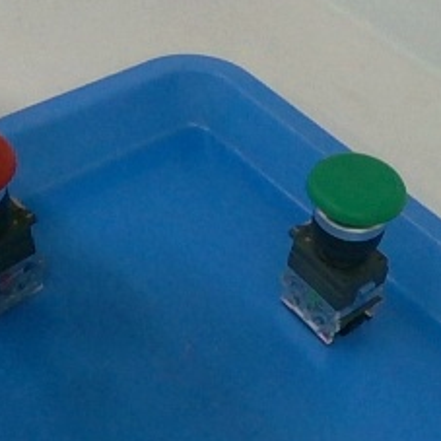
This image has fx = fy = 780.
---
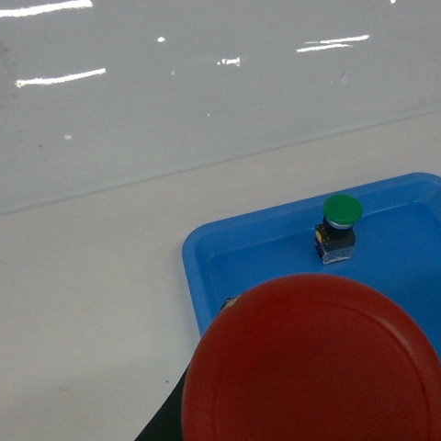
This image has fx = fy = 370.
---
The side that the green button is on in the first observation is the right.
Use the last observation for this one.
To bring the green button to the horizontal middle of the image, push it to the left.
